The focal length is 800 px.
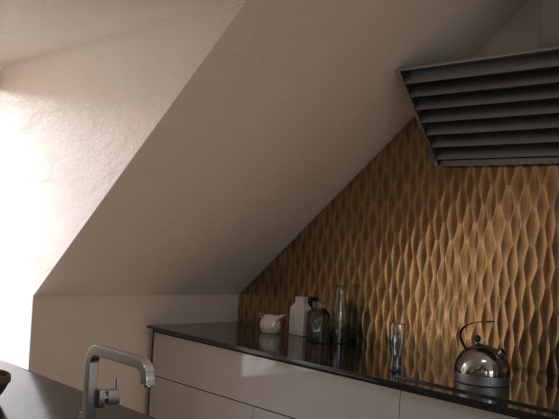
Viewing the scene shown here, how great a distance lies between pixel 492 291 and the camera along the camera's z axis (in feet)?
11.0

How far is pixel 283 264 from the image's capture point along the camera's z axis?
4217 millimetres

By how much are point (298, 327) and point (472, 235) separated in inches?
40.5

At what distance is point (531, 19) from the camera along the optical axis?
3303mm

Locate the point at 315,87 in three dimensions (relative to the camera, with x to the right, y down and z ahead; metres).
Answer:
(0.14, -0.48, 3.18)

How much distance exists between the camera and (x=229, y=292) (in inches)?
172

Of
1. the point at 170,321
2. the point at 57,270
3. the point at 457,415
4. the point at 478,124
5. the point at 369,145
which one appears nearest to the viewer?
the point at 457,415

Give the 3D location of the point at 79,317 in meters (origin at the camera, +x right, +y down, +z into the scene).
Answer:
(-0.95, 0.51, 3.74)

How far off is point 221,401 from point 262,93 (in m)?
1.42

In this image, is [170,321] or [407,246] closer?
[407,246]

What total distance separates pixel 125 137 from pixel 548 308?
1.77 metres

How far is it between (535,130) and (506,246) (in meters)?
0.49

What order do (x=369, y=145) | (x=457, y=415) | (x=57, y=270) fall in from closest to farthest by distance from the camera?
(x=457, y=415) < (x=57, y=270) < (x=369, y=145)

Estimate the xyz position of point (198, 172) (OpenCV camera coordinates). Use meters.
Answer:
(-0.34, -0.16, 3.32)

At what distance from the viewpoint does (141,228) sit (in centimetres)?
349

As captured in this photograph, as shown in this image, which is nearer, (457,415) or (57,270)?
(457,415)

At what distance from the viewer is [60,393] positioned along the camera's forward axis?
92.7 inches

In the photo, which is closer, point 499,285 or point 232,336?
point 499,285

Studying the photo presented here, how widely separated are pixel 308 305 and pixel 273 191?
669 millimetres

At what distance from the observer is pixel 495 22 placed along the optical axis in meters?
3.34

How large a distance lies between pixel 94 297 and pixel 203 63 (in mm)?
1502

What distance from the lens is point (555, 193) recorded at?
319 cm

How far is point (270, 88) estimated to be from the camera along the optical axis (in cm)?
307
